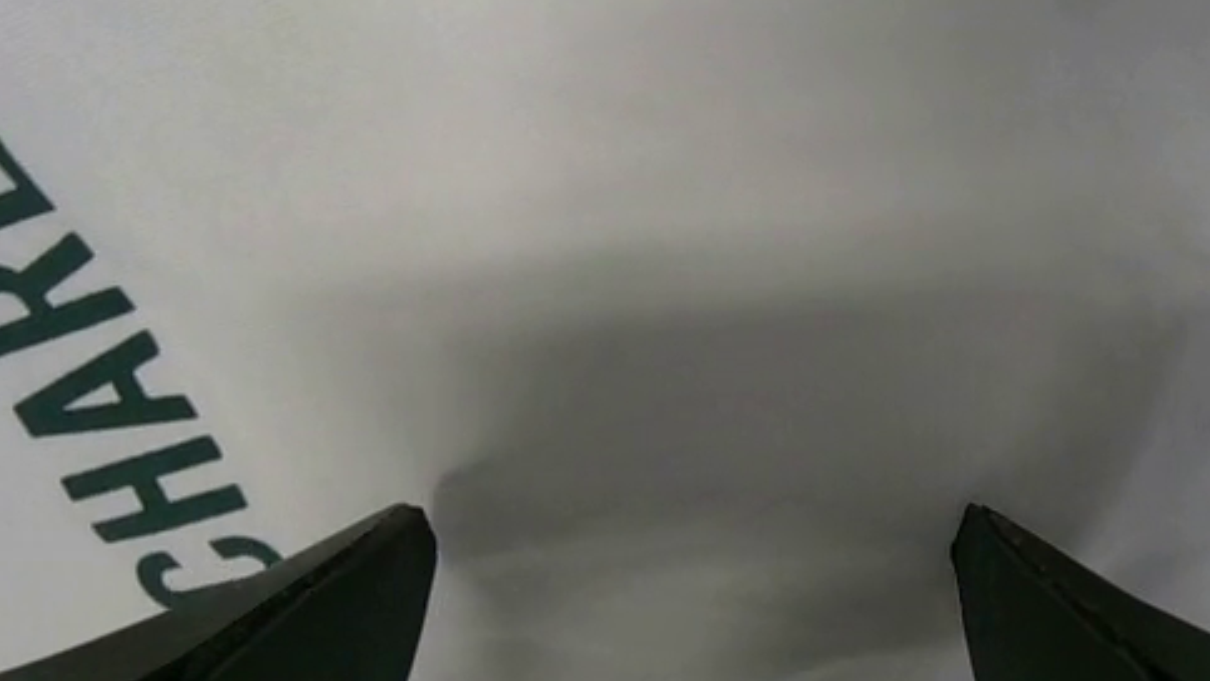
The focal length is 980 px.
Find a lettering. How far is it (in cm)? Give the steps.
Pixel: (46, 321)
Edge pixels: (25, 266), (51, 339)
Size in the image = √((51 − 25)² + (339 − 266)²) = 77 px
Physical size ≈ 1.1 cm
Distance = focal length × physical size / size in the image = 980 × 1.1 / 77 = 14.0 cm
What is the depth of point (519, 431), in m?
0.147
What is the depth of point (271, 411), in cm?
15.0
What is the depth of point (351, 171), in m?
0.131
